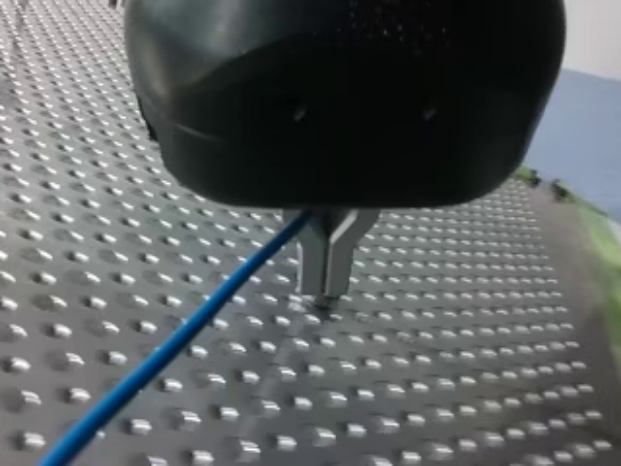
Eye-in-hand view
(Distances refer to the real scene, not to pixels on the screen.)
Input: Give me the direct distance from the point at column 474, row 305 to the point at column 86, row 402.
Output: 21.3 cm
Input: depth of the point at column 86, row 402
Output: 16.2 cm
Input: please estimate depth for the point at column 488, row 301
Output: 32.5 cm
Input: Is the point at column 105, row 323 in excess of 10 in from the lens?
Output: no
